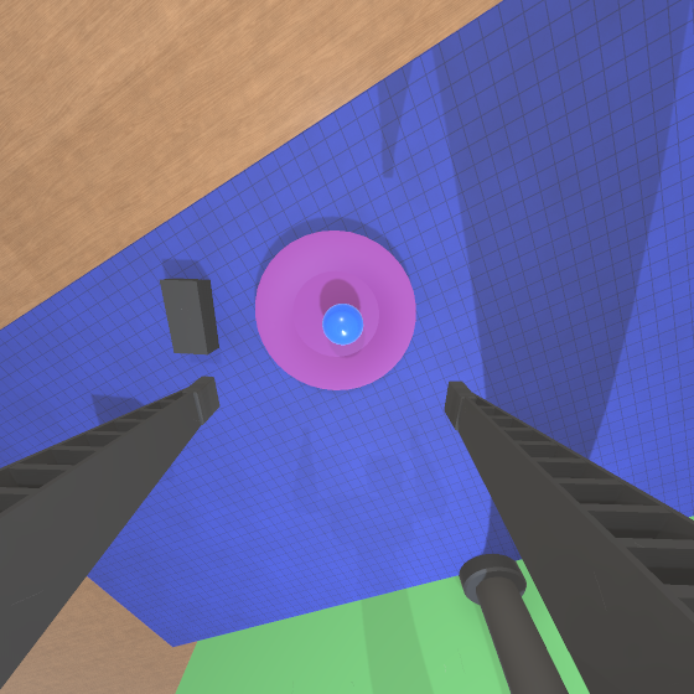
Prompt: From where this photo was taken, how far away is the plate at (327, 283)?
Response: 24.6 centimeters

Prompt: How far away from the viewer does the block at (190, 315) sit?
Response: 24.3 centimeters

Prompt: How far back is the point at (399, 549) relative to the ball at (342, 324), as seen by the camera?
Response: 15.2 centimeters

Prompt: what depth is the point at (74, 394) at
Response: 30.6 centimeters

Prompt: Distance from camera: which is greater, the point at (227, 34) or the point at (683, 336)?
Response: the point at (227, 34)

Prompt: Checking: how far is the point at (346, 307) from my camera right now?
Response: 22.5 centimeters

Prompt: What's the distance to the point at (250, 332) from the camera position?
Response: 27.1 centimeters

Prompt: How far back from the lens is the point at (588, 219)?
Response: 22.3 centimeters

